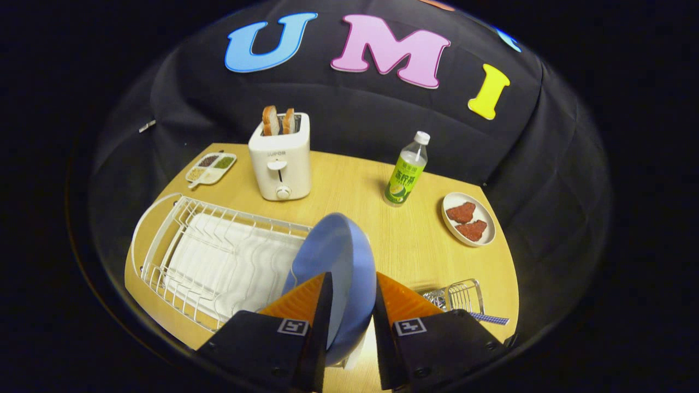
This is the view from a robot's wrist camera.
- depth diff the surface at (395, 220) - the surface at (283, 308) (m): 0.32
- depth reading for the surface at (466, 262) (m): 0.34
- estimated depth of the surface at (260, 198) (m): 0.37
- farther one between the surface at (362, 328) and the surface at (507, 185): surface at (507, 185)
